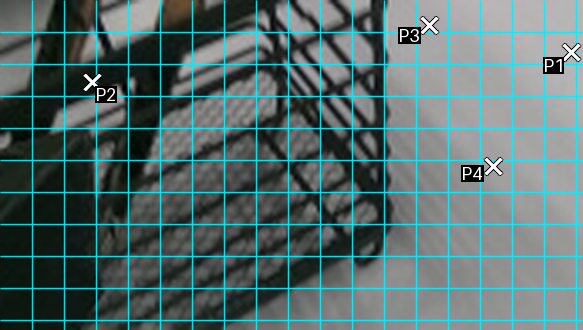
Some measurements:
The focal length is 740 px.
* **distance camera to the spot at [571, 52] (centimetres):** 27.7
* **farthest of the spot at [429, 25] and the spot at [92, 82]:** spot at [429, 25]
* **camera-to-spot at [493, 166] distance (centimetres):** 25.1
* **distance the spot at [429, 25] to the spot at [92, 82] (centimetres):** 20.1
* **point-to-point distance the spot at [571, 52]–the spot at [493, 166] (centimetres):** 6.5
